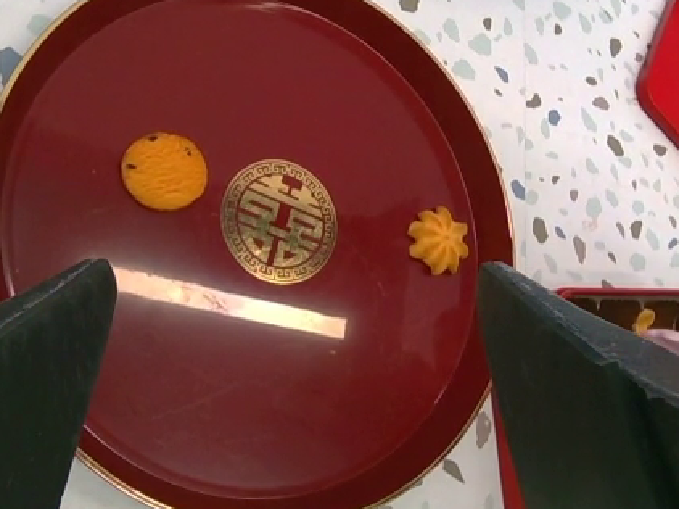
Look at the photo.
The round cookie located at (163, 165) is the destination. Which way should the gold emblem be pushed: left or right? left
To bring the gold emblem to the flower-shaped cookie located at (441, 248), should the robot move it toward the left or the right side of the image? right
If the robot moves its gripper to the right, does the gripper move away from the dark red plate located at (292, 371)? Return a boolean. true
